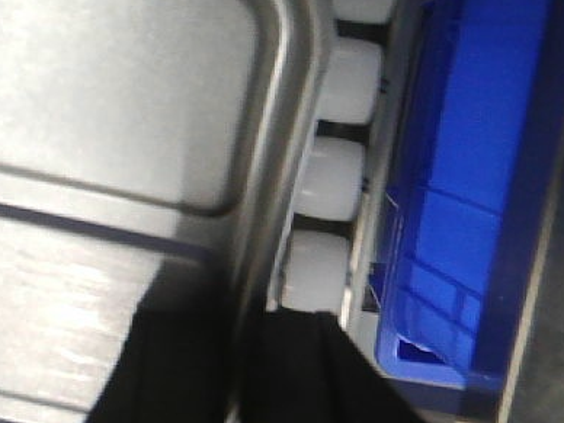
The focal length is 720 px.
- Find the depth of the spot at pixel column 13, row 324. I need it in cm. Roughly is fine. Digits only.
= 12
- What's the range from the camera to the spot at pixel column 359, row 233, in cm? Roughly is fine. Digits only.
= 30
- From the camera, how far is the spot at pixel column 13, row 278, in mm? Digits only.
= 115
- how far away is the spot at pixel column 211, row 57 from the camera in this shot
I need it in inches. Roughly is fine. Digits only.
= 4
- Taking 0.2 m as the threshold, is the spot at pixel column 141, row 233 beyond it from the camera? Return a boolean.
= false
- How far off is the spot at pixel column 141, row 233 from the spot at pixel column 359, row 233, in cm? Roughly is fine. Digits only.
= 20
